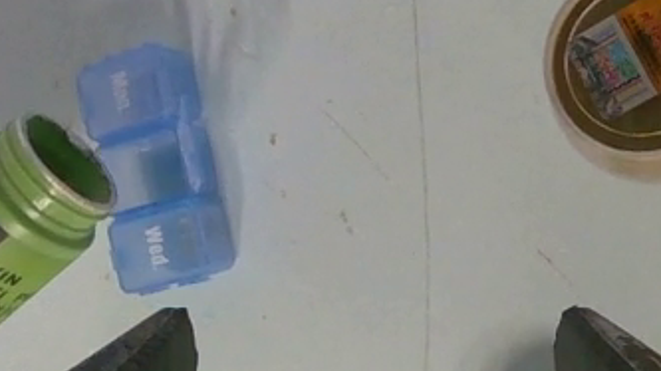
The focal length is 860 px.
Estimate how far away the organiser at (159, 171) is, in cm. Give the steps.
Physical size ≈ 8.5 cm
Edges: (128, 49), (180, 283)
Size in the image = √((180 − 128)² + (283 − 49)²) = 240 px
Depth = focal length × physical size ÷ size in the image = 860 × 8.5 ÷ 240 = 30.5 cm
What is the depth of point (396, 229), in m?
0.292
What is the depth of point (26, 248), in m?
0.260
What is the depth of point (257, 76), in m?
0.309
